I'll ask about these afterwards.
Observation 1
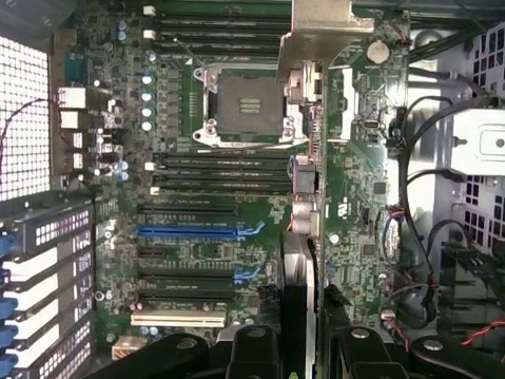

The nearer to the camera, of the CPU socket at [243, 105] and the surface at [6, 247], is the surface at [6, 247].
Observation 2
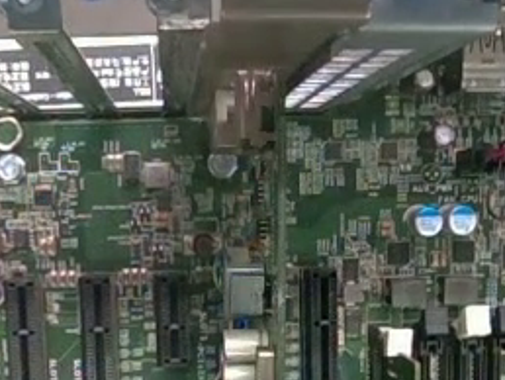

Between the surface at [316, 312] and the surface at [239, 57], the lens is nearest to the surface at [239, 57].
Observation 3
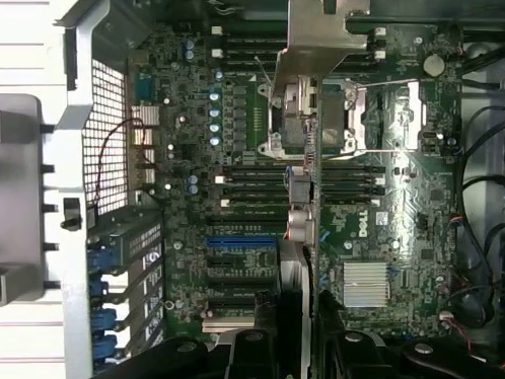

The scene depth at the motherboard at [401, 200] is 15 inches.
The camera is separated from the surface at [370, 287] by 15 inches.
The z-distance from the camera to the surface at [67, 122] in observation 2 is 8 inches.
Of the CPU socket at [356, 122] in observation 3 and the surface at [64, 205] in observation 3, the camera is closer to the surface at [64, 205] in observation 3.
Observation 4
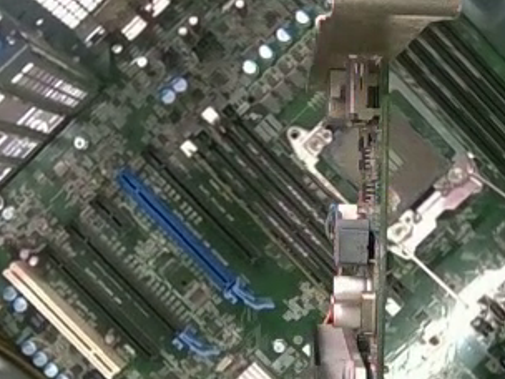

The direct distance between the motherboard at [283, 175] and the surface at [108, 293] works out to 5 inches.
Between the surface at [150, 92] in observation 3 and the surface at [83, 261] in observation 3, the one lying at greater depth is the surface at [150, 92] in observation 3.
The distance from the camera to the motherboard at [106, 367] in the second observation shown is 8 inches.
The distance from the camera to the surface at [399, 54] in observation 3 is 14 inches.
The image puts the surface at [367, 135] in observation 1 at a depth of 15 inches.
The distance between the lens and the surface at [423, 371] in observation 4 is 15 inches.
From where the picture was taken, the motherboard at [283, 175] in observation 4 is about 15 inches away.
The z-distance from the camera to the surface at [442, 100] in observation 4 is 15 inches.
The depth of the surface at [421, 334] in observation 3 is 15 inches.
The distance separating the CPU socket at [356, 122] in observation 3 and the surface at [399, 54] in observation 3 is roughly 3 inches.
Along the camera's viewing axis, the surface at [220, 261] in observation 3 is 15 inches out.
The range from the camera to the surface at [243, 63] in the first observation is 15 inches.
